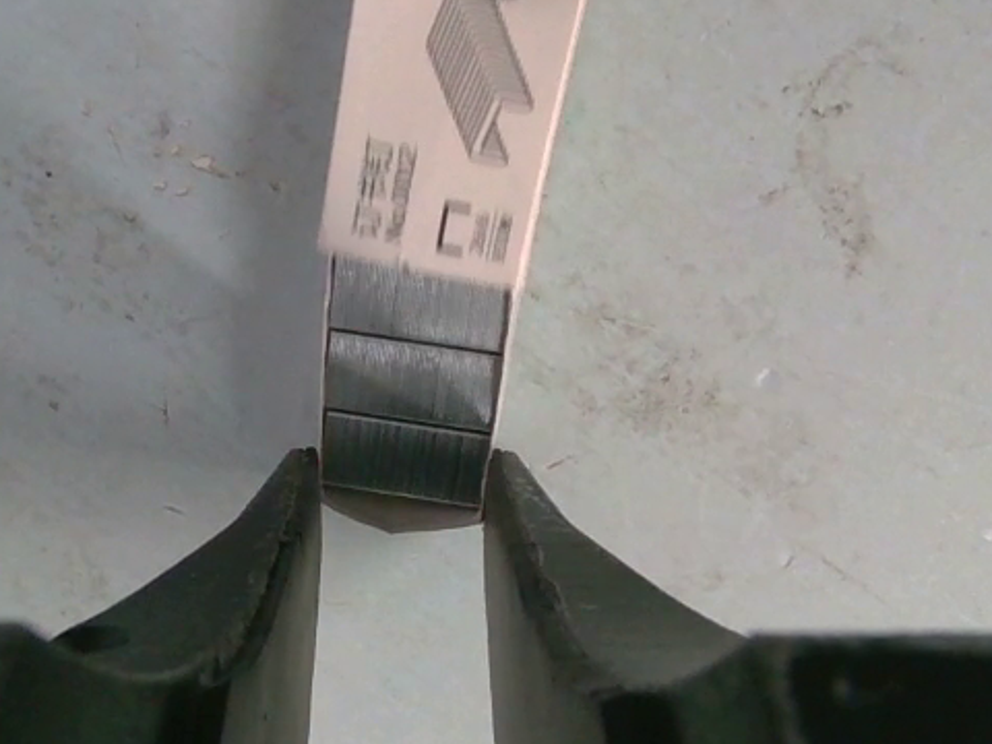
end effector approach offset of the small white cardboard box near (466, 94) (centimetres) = 2
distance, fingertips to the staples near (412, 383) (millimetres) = 21
